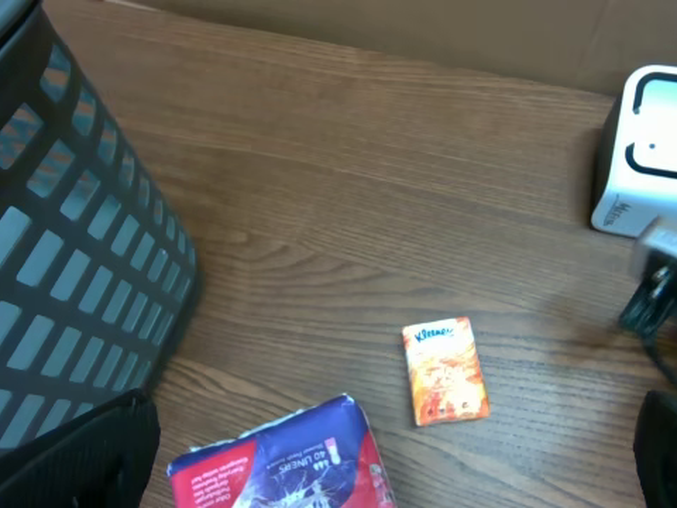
Q: Please tell me whether the small orange packet @ (440, 353) or the red-and-blue liner pack @ (303, 463) is farther from the camera. Reply in plain English.
A: In terms of distance to the camera, between the small orange packet @ (440, 353) and the red-and-blue liner pack @ (303, 463) the larger belongs to the small orange packet.
Q: how wide would u say the small orange packet @ (440, 353) is
Reply in plain English.
A: The width across the small orange packet @ (440, 353) works out to 0.053 m.
Q: Calculate the distance from the red-and-blue liner pack @ (303, 463) to the small orange packet @ (440, 353). Reply in plain English.
A: The distance separating the red-and-blue liner pack @ (303, 463) and the small orange packet @ (440, 353) is roughly 0.122 m.
